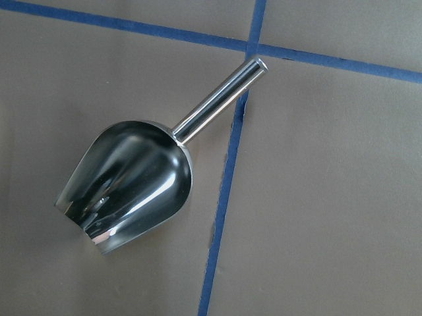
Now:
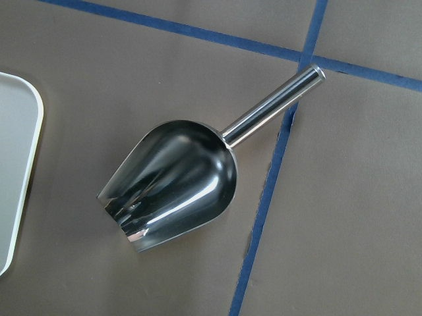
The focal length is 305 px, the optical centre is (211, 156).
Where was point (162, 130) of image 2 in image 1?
[113, 132]
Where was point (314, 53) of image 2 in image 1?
[259, 42]
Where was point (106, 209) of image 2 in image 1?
[66, 214]
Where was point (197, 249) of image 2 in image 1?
[163, 244]
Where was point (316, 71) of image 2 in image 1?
[257, 63]
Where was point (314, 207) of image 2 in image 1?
[272, 192]
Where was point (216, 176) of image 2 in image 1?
[173, 172]
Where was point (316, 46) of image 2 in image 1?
[261, 34]
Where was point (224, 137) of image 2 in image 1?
[175, 135]
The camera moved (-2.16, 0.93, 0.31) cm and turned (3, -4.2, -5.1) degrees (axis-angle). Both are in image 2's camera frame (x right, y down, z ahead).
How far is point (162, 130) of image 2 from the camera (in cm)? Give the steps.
Same point in image 1: (113, 132)
Lens distortion: small
With the camera's turn undone = (113, 132) rotated by (-3, 4.2, 5.1) degrees = (139, 141)
Shift in x = 139 - 162 = -23 px
Pixels from centre = 139 - 211 = -72 px
Depth = (focal length · move right - pixels from centre · move ahead) / shift = (305 · (-2.16) - (-72) · 0.31) / (-23) = (-658.8 - (-22.32)) / (-23) = -636.48 / (-23) = 27.7 cm
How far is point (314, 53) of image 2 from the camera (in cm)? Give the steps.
Same point in image 1: (259, 42)
Lens distortion: small
With the camera's turn undone = (259, 42) rotated by (-3, 4.2, 5.1) degrees = (290, 64)
Shift in x = 290 - 314 = -24 px
Pixels from centre = 290 - 211 = 79 px
Depth = (focal length · move right - pixels from centre · move ahead) / shift = (305 · (-2.16) - 79 · 0.31) / (-24) = (-658.8 - 24.49) / (-24) = -683.29 / (-24) = 28.5 cm
